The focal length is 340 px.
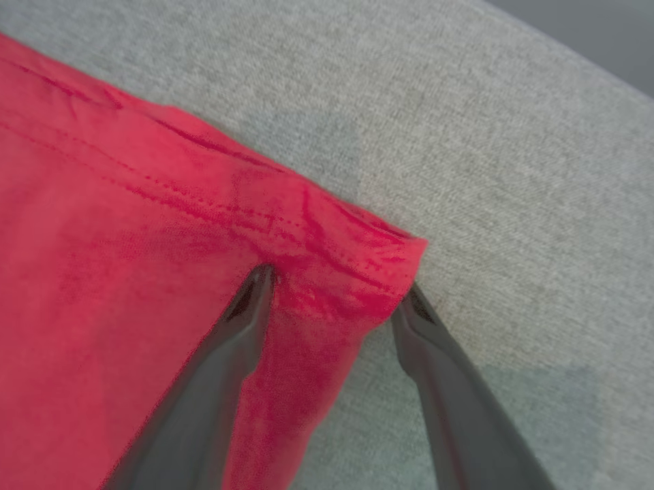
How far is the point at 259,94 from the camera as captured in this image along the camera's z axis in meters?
0.114

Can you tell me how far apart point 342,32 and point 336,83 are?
0.058 feet

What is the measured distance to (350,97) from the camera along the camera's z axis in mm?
113

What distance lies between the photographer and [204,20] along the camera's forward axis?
0.368 ft

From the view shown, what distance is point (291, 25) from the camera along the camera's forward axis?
0.370 ft

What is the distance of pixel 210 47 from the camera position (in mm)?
112

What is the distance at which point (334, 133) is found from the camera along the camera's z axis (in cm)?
11.3

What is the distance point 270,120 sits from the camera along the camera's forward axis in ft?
0.376

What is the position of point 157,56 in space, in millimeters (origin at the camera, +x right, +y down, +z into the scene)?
(-59, -65, 111)

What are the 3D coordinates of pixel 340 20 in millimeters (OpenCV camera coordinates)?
(5, -77, 114)

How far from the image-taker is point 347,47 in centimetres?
11.3

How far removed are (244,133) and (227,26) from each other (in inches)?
1.44

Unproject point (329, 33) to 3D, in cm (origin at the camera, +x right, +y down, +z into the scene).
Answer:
(0.1, -7.3, 11.3)

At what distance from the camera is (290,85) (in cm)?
11.3
